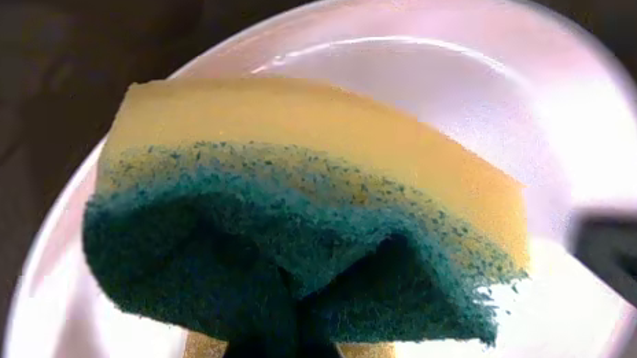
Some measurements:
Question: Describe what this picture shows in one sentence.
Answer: A yellow and green sponge is seen up close against a pale, shiny round dish, with a dark surface behind it.

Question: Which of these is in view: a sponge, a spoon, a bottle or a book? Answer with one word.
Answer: Sponge

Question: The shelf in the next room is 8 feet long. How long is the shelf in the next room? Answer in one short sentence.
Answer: The shelf in the next room is 8 feet long.

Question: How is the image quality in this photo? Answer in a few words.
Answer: Somewhat blurry, with bright glare

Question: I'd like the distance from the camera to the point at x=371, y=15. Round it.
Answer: Maybe 11 cm.

